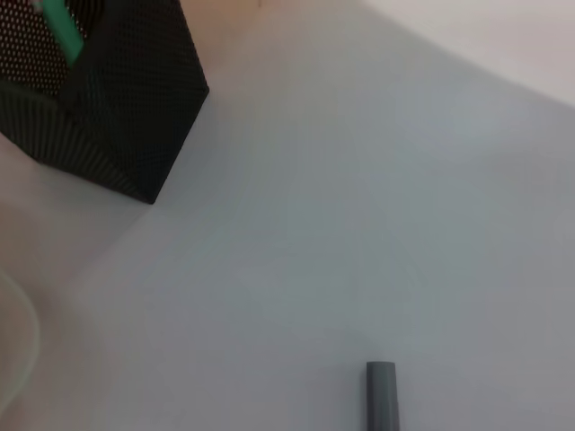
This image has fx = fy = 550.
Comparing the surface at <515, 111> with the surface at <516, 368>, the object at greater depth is the surface at <515, 111>.
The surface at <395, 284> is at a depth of 26.1 centimeters.
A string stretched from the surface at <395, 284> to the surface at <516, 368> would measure 6.3 centimeters.
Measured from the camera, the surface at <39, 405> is 25.3 centimeters away.
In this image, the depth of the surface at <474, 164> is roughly 27.7 centimeters.
